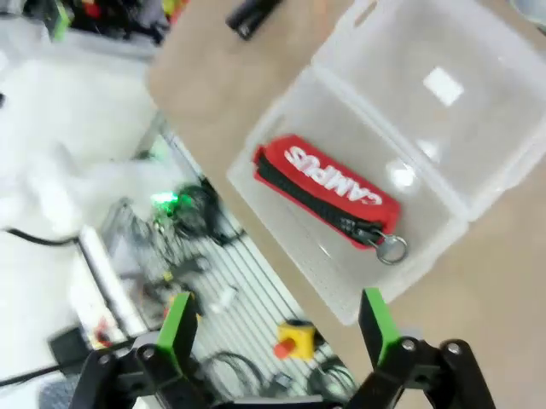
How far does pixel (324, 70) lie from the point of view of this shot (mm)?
381 millimeters

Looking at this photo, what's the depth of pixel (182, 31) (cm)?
61.9 centimeters

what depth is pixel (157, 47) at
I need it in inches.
81.0 inches

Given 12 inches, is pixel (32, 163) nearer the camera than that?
no

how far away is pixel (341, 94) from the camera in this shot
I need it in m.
0.372 meters

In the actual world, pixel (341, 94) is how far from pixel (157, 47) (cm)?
224.0 centimeters

